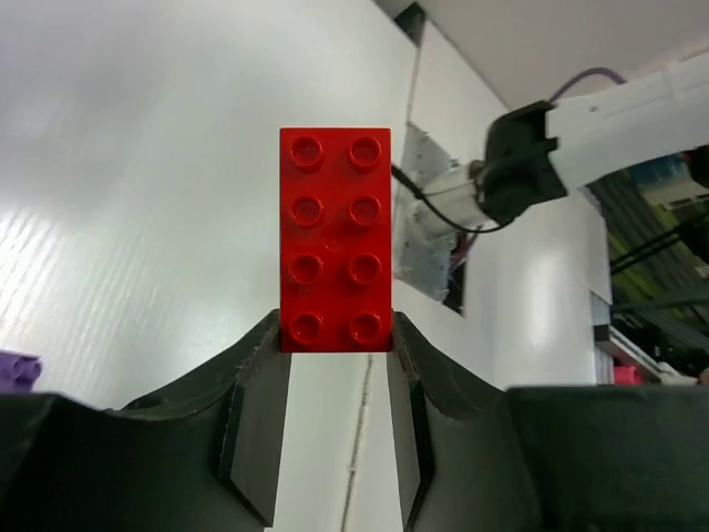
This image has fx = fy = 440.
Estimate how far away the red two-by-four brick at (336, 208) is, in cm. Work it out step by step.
Real size ≈ 6.5 cm
Opposite edges: (336, 129), (336, 351)
Size in the image = 351 - 129 = 222 px
Distance from the camera = focal length * real size / size in the image = 440 * 6.5 / 222 = 12.9 cm
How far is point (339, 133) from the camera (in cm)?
12.7
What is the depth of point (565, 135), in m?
0.350
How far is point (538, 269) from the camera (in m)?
0.669
